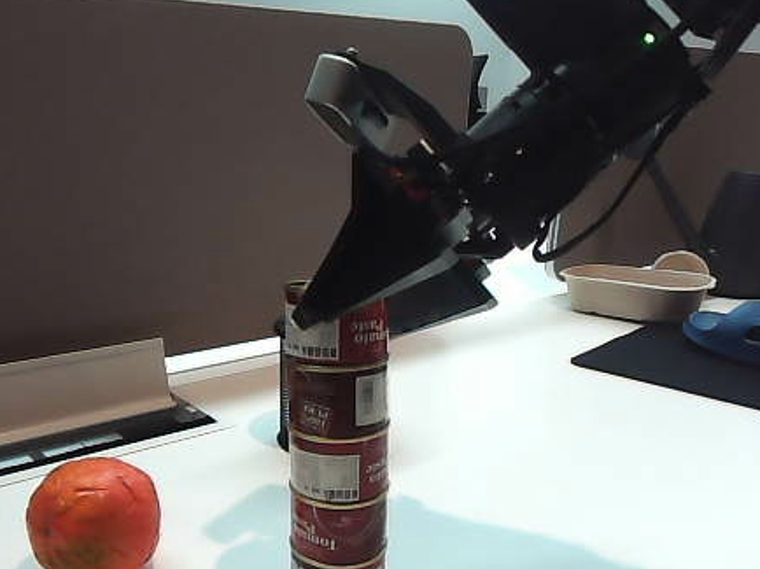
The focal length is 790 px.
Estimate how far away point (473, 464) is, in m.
0.62
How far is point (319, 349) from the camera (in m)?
0.38
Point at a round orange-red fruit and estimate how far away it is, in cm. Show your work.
Location: (95, 508)
Edges: (27, 520), (158, 520)
Size in the image = 158 - 27 = 131 px
Actual size ≈ 6.9 cm
Depth = focal length * actual size / size in the image = 790 * 6.9 / 131 = 41.6 cm
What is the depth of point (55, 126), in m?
0.66
